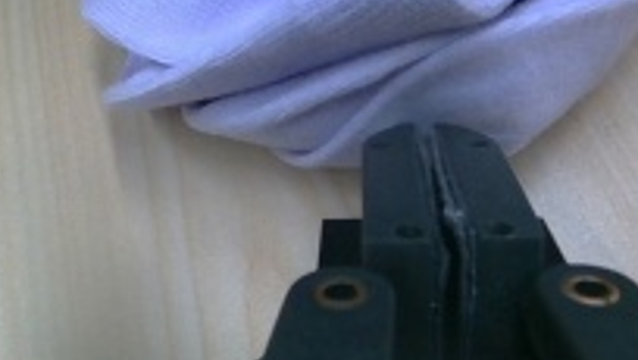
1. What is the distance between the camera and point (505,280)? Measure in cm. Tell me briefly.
The range from the camera to point (505,280) is 7.1 cm.
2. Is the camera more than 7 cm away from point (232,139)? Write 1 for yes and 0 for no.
1
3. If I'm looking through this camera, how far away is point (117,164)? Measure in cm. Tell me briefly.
The picture puts point (117,164) at a depth of 12.7 cm.
